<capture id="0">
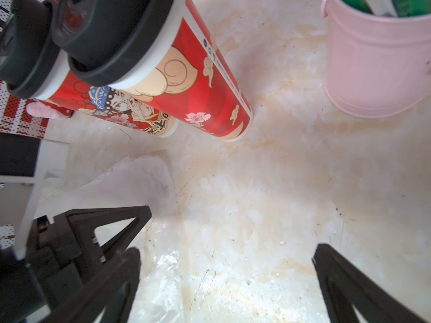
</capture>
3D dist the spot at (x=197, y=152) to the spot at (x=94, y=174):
26.7 centimetres
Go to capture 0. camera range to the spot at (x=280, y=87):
22.6 centimetres
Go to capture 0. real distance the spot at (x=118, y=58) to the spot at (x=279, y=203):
18.8 centimetres
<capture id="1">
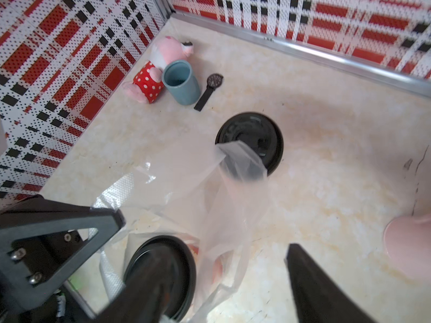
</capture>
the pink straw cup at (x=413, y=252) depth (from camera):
23.7 centimetres
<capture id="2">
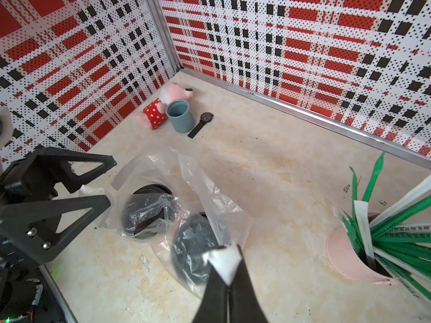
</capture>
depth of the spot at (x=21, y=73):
50.1 centimetres
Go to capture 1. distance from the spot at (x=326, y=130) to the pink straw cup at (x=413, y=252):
23.2 centimetres
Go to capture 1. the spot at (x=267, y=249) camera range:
34.3 centimetres
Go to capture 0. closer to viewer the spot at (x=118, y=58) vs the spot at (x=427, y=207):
the spot at (x=118, y=58)
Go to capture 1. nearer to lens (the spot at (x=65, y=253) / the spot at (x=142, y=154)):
the spot at (x=65, y=253)
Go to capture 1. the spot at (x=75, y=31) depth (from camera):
49.0 centimetres
